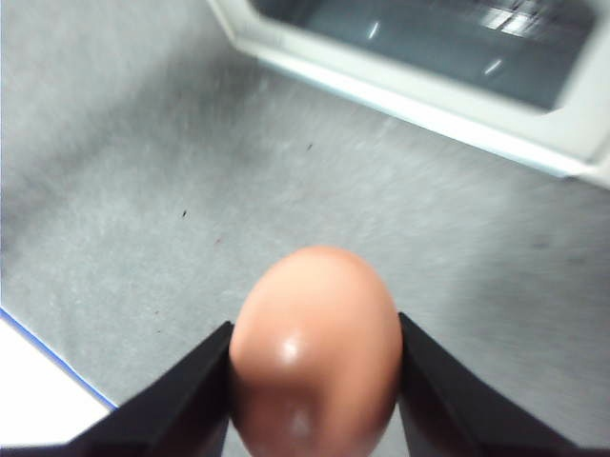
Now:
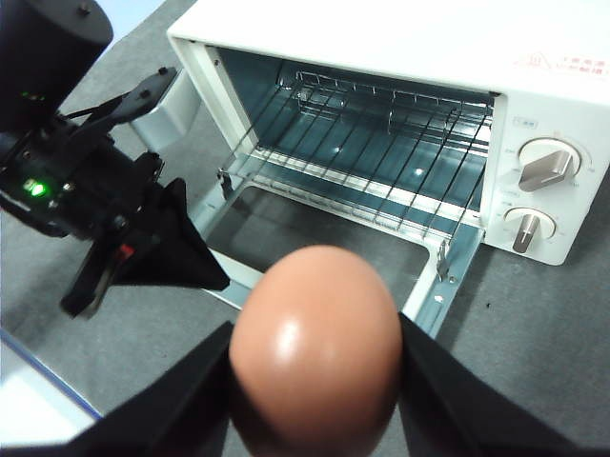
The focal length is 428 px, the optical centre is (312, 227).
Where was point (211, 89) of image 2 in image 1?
out of view
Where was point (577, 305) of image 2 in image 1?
out of view
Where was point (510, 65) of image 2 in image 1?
out of view
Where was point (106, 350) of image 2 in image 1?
[84, 302]
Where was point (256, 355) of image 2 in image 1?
moved
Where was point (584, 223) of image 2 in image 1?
out of view
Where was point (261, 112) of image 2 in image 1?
out of view
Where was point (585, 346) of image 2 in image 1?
out of view
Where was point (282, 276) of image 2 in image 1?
moved
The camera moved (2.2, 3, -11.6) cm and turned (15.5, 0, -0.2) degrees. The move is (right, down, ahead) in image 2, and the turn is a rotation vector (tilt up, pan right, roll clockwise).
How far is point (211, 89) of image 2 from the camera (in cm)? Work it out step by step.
Same point in image 1: out of view, so can't triangulate
Depth by eye ~ 43.3 cm
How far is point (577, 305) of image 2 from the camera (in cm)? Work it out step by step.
Same point in image 1: out of view, so can't triangulate
Depth by eye ~ 37.2 cm
